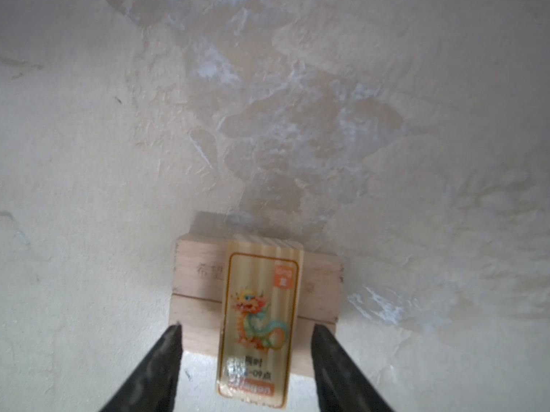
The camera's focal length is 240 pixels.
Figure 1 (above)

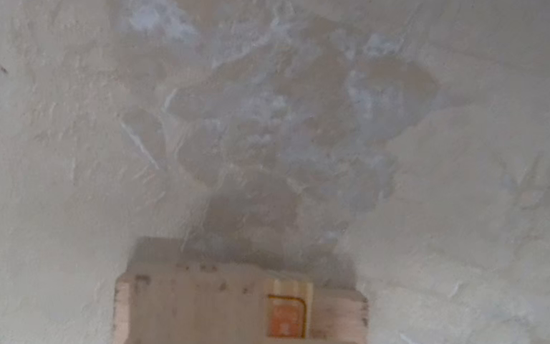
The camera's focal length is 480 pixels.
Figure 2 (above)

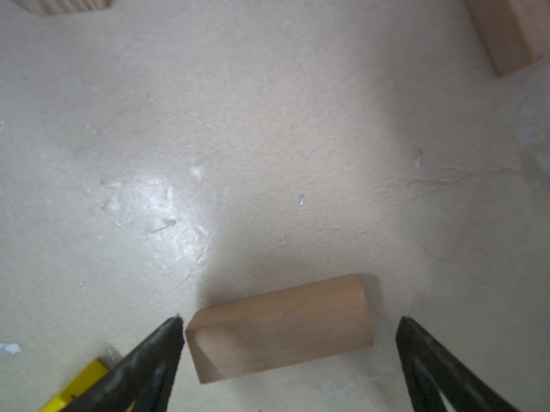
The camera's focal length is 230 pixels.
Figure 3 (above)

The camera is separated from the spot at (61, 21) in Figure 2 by 15.0 cm.
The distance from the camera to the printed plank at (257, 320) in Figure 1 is 9.6 cm.
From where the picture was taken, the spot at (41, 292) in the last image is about 11.5 cm away.
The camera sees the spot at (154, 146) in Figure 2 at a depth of 15.3 cm.
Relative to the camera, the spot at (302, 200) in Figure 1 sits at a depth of 12.0 cm.
